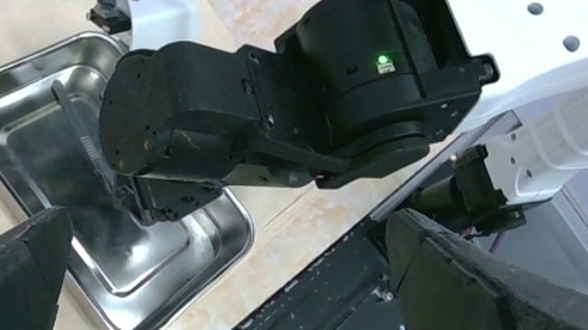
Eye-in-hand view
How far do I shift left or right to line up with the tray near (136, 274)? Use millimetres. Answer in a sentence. Taken left-right from the claw, the tray near (136, 274) is located 77 mm to the left.
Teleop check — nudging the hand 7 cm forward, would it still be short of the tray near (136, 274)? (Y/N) Y
